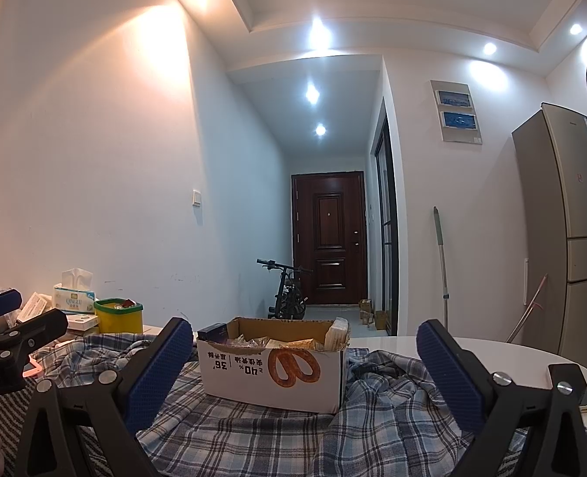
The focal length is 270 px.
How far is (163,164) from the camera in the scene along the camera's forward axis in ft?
3.971

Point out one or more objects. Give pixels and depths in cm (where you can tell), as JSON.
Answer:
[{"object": "phone", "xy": [582, 391]}, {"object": "cardboard box", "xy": [273, 367], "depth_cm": 31.4}, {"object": "white table", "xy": [521, 354]}]

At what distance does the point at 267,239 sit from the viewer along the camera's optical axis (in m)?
3.020

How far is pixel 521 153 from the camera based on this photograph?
1302mm

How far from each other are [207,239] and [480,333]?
1.927 meters

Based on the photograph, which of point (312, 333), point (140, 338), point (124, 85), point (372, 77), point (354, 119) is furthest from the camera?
point (354, 119)

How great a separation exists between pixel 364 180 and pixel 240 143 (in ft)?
8.247

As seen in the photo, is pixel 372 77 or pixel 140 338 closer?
pixel 140 338

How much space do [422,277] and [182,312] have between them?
1.417 meters

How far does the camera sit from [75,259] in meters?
0.693

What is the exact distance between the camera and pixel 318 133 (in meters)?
3.363

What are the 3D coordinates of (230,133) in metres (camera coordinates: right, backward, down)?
(-0.519, -2.023, -0.852)

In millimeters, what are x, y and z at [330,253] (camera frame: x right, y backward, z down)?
(599, -4293, 245)

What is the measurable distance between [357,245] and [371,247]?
35.8 centimetres

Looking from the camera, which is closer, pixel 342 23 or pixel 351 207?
pixel 342 23

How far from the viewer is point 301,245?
4.385 meters

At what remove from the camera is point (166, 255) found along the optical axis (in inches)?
49.41

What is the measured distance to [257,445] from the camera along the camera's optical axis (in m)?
0.231
